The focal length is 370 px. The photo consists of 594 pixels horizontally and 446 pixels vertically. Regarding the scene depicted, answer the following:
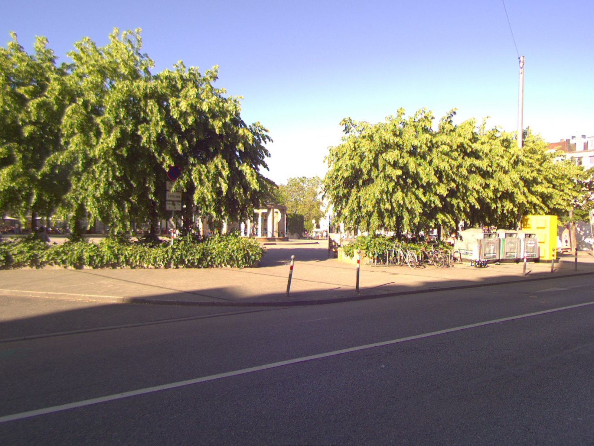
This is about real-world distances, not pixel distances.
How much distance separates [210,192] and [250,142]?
314 centimetres

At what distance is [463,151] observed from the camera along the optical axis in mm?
17803

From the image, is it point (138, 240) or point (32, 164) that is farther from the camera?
point (138, 240)

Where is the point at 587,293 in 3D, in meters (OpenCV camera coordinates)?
(7.35, 1.70, 9.00)

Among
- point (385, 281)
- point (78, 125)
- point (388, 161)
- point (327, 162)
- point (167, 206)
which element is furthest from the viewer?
point (327, 162)

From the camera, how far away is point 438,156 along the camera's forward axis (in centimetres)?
1672

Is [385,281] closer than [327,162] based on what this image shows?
Yes

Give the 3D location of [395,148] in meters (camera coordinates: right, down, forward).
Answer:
(4.23, -3.05, 15.50)

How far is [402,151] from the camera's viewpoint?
1594 cm

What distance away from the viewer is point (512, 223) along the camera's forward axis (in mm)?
19894

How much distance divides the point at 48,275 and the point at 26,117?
16.8 feet

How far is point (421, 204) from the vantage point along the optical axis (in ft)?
55.8

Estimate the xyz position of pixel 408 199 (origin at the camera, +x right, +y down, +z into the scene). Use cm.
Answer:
(490, -98, 1598)

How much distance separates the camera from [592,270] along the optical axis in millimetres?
15027

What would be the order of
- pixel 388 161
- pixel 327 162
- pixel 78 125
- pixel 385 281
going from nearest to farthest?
pixel 385 281 < pixel 78 125 < pixel 388 161 < pixel 327 162

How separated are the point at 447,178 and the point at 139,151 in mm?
12875

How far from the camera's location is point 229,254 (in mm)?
14060

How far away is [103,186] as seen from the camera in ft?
41.5

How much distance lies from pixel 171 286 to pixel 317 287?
375cm

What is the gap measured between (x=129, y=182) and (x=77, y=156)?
1.91m

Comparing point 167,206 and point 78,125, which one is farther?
point 167,206

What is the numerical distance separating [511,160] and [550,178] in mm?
3261

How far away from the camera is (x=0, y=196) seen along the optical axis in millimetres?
11909
